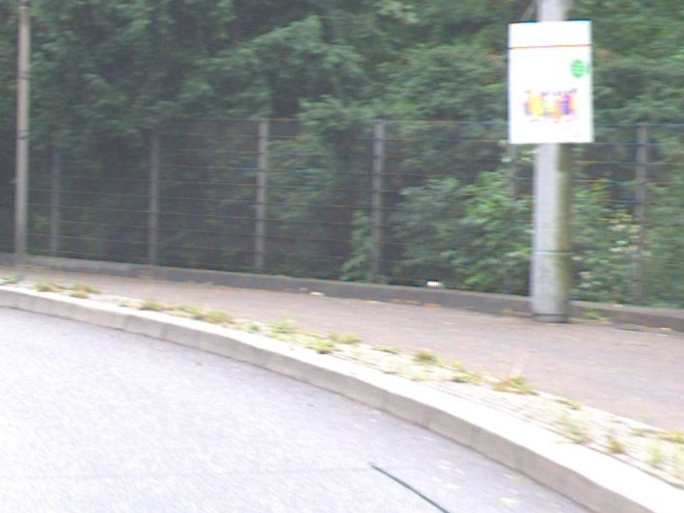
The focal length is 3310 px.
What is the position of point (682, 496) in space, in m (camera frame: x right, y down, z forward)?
(1.36, 0.95, 13.13)

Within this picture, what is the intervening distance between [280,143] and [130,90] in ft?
6.62

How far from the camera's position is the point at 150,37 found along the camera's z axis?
42.4 meters

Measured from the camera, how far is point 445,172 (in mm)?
40082

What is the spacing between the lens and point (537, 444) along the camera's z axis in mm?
15185

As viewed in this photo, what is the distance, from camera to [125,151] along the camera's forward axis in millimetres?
43072

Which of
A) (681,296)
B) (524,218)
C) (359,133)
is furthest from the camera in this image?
(359,133)

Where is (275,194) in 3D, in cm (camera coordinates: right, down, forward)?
(-85, -79, 4227)

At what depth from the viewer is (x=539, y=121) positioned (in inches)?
1286

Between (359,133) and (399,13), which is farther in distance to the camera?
(399,13)

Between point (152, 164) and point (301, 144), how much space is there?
10.3 ft

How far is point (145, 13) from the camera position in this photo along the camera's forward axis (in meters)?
42.7

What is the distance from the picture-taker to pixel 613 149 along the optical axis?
38.3 meters

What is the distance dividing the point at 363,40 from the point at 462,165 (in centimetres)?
472

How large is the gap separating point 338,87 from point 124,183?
163 inches

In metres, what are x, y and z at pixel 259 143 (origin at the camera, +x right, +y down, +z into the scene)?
(-1.06, -1.43, 42.10)

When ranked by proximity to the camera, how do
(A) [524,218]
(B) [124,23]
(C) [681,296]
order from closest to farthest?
(C) [681,296]
(A) [524,218]
(B) [124,23]

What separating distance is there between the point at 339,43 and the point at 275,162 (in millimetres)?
2007

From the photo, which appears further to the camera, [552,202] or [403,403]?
[552,202]

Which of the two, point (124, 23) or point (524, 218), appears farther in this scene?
point (124, 23)

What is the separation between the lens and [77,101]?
162 ft

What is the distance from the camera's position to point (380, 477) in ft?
49.1

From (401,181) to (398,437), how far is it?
22988 mm
